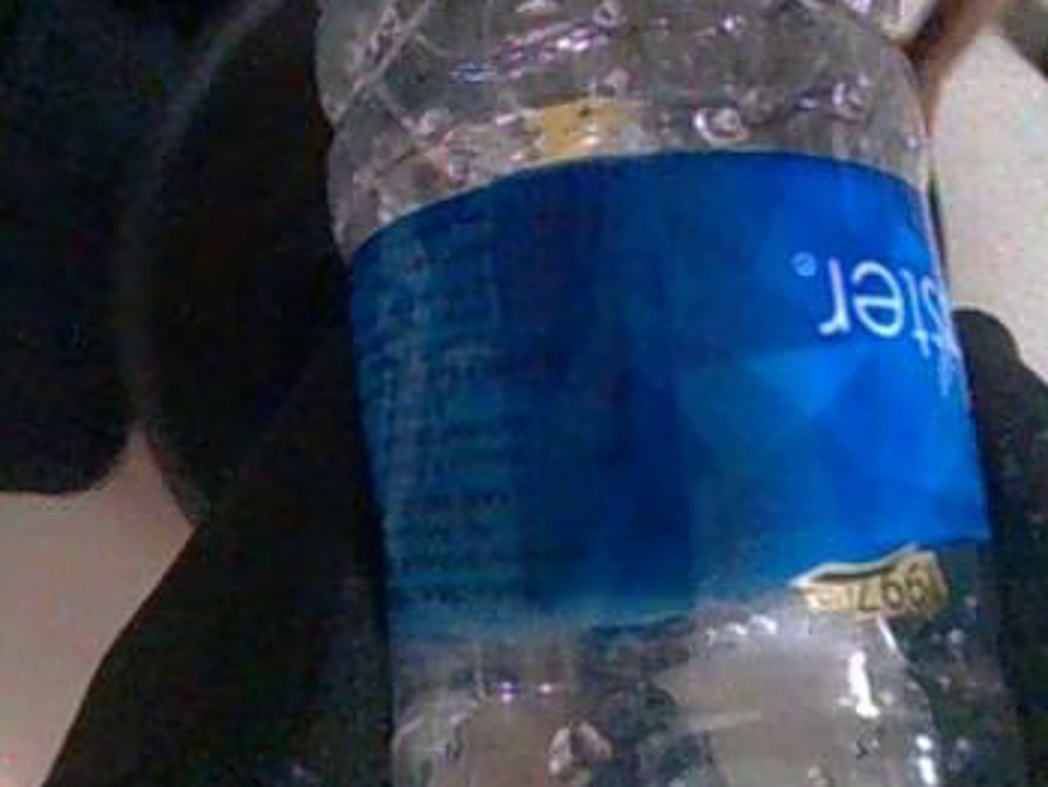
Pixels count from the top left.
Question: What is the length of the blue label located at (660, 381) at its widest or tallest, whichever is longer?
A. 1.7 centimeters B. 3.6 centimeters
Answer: B

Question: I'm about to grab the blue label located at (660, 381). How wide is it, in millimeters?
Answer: 24 millimeters.

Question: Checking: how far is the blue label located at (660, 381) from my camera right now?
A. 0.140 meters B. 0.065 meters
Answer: B

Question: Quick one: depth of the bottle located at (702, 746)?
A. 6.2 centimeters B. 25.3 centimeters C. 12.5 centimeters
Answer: A

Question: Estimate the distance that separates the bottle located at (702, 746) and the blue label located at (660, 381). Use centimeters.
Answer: 1.9 centimeters.

